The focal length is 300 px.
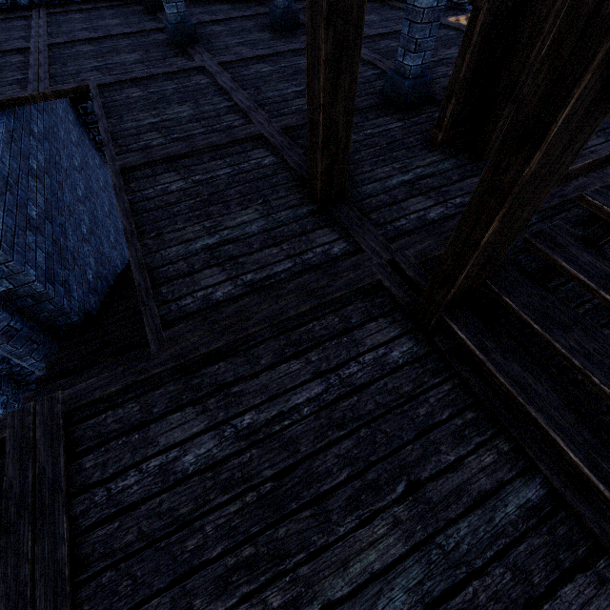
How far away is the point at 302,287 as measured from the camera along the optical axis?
2.73 metres

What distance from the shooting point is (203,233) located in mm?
3209

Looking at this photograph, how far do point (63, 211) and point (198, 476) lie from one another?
640cm

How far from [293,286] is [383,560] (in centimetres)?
197

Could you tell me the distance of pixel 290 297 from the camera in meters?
2.68

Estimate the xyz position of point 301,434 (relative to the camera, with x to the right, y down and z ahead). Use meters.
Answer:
(-0.02, 0.87, 2.05)

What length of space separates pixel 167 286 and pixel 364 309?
5.90 feet

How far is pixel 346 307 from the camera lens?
2.64 metres

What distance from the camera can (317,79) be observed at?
245cm

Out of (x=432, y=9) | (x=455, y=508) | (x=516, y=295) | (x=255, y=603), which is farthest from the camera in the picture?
(x=432, y=9)

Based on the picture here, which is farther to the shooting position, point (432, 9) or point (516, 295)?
point (432, 9)

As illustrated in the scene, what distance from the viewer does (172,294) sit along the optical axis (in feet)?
9.01

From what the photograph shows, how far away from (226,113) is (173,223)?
261 centimetres

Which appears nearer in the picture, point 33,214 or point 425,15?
point 425,15

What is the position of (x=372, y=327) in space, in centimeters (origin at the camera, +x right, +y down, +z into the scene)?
(56, 19, 252)

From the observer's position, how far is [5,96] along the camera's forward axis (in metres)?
5.19

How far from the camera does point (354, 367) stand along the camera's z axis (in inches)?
91.4

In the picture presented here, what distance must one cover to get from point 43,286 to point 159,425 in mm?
3429

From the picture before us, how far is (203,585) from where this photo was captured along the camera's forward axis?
162cm

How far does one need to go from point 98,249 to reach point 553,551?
28.4 ft

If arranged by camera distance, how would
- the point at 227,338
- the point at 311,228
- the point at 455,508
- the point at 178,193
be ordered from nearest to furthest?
the point at 455,508
the point at 227,338
the point at 311,228
the point at 178,193

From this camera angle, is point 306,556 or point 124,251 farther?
point 124,251

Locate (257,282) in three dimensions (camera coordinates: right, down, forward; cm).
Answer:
(-44, -21, 281)
